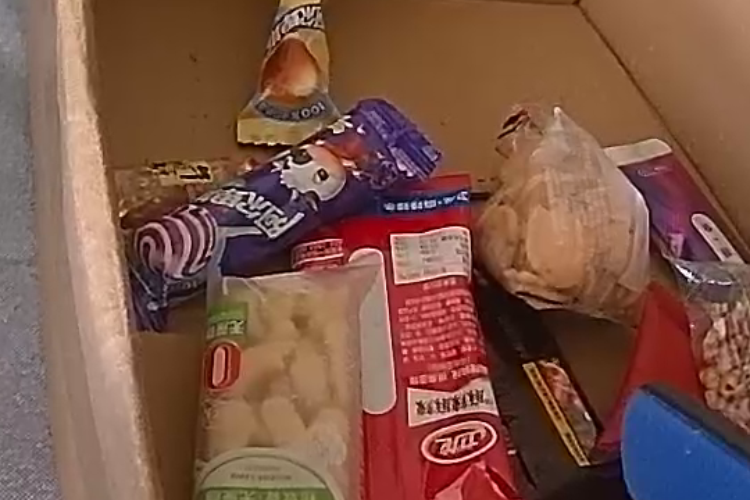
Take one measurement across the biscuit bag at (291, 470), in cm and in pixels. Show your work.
Physical size ≈ 4.1 cm
Edges: (197, 470), (361, 471)
Size in pixels = sqrt((361 - 197)^2 + (471 - 470)^2) = 164 px
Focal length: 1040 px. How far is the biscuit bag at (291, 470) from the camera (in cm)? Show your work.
Distance from the camera = focal length * physical size / size in pixels = 1040 * 4.1 / 164 = 26.0 cm
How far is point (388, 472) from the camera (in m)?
0.271
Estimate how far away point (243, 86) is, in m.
0.414
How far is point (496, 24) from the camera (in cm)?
49.1
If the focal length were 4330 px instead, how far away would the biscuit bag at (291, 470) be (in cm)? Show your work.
Distance from the camera = focal length * physical size / size in pixels = 4330 * 4.1 / 164 = 108.2 cm
